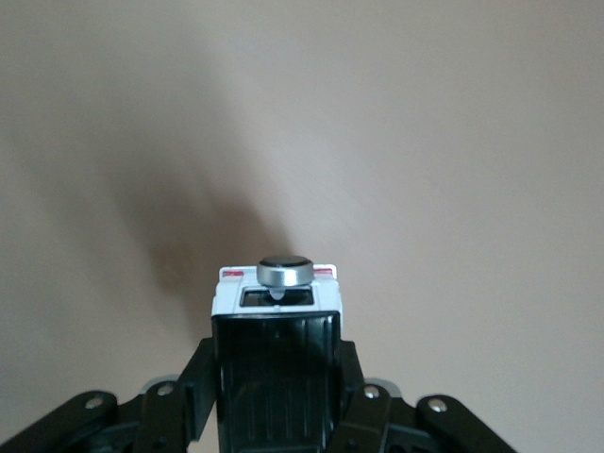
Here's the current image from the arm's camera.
- Of pixel 467,209 and the white jeep toy @ 275,327, which one is farther from the camera?
= pixel 467,209
- From the camera, how far is pixel 413,293, in cm? No need to be exact. Number only.
= 24
- In this picture, how far from the camera is pixel 525,325, in cm? No need to be exact. Number only.
= 26
- I need to know if pixel 375,170 is closer than 36 centimeters to the camera.
= yes
- Between pixel 477,266 and pixel 188,132, what's closest to the camera?
= pixel 188,132
- What's the camera depth reading for pixel 393,85, in cm? No need to be exact. Number only.
= 22
- how far pixel 188,132 from the white jeep toy @ 275,327
Measure in cm. No need to be exact. Number only.
= 13
